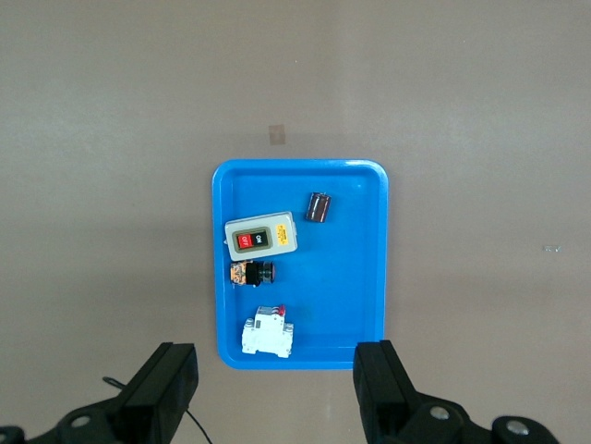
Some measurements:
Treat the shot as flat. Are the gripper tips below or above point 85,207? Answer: below
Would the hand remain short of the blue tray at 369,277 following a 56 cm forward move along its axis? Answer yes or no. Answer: no
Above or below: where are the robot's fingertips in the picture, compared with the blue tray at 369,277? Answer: below
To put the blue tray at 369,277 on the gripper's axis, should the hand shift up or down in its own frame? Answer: down
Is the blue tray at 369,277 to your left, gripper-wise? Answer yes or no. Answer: no
